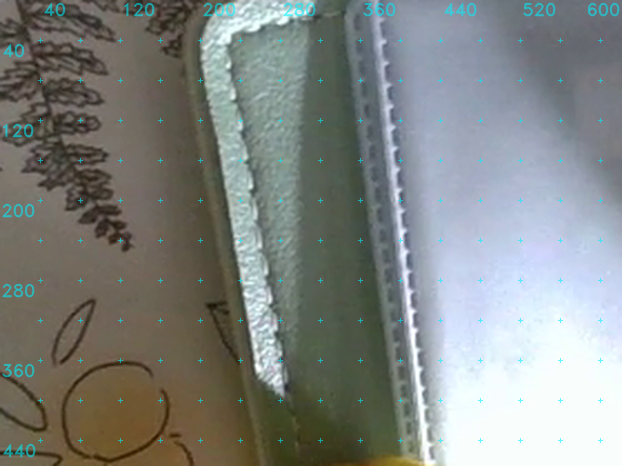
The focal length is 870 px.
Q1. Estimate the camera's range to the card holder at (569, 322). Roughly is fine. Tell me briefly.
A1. Depth: 4 inches.

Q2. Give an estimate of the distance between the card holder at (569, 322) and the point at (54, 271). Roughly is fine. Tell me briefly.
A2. They're about 2 inches apart.

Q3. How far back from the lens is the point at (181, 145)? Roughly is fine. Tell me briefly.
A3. The point at (181, 145) sits about 3 inches away.

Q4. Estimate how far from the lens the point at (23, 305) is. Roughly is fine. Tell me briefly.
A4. Its depth is about 3 inches.

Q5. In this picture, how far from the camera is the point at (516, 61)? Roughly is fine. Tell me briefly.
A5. The depth is 4 inches.

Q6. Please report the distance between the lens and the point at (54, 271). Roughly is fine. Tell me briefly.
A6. The camera is 3 inches from the point at (54, 271).

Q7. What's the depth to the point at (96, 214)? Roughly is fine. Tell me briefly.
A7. The depth is 3 inches.

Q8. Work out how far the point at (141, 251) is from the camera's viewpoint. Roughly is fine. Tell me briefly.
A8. 3 inches.

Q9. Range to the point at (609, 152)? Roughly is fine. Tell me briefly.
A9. 4 inches from the camera.

